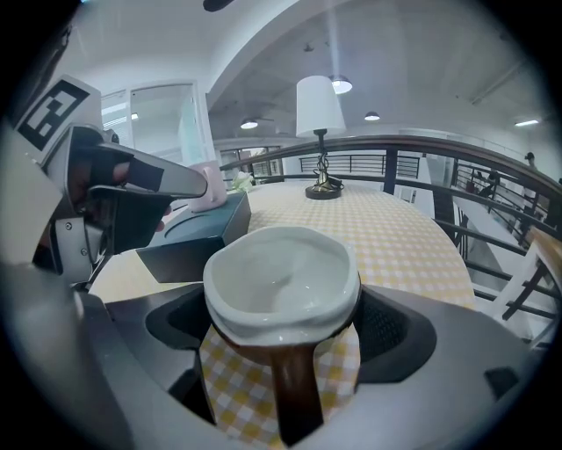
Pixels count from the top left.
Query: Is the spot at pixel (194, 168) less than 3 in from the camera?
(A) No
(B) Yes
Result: A
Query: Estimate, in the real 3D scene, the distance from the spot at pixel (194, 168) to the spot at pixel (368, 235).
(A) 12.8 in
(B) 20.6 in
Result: A
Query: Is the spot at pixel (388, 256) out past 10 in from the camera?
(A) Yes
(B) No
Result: B
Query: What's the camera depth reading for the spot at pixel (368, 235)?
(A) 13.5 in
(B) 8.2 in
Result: B
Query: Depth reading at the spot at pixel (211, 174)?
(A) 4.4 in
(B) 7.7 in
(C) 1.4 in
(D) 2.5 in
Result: B
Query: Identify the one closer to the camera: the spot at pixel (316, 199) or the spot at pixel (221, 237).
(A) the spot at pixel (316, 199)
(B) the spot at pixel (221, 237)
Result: B
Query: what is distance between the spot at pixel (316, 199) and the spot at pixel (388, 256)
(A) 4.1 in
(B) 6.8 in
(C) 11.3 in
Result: C
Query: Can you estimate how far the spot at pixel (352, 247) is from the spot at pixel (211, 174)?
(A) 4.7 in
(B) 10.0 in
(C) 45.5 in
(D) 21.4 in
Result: B
